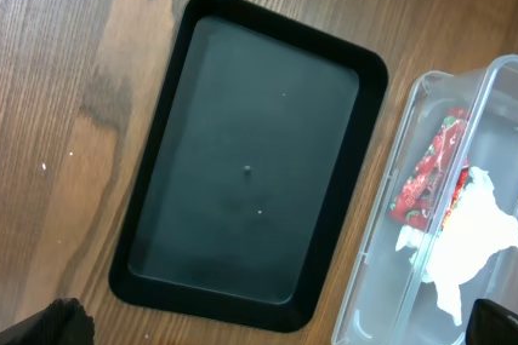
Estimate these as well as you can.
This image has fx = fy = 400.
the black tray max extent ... 11.5 in
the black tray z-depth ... 14.6 in
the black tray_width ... 8.0 in
